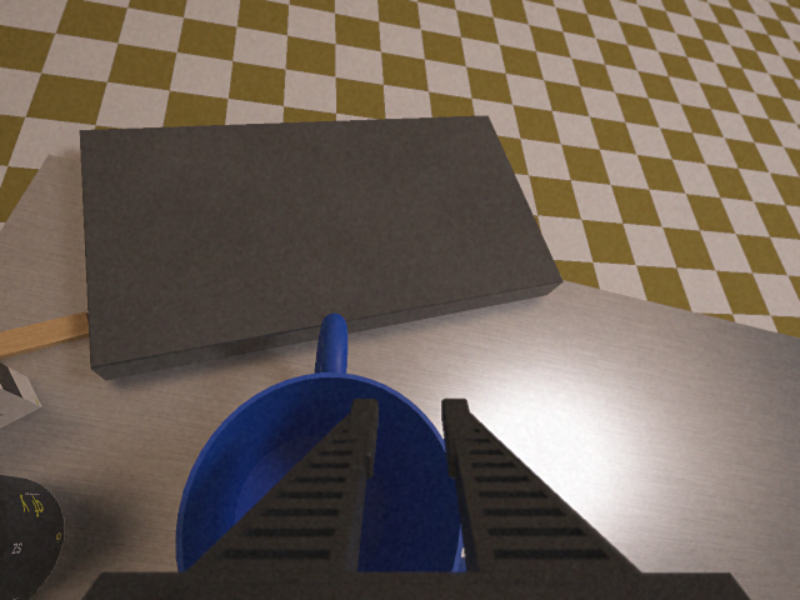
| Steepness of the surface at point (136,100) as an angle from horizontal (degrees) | 0° |
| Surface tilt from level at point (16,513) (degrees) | 90° |
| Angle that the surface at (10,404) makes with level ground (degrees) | 90° |
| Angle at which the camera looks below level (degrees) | 62° |
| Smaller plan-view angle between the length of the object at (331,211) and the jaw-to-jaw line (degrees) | 16° |
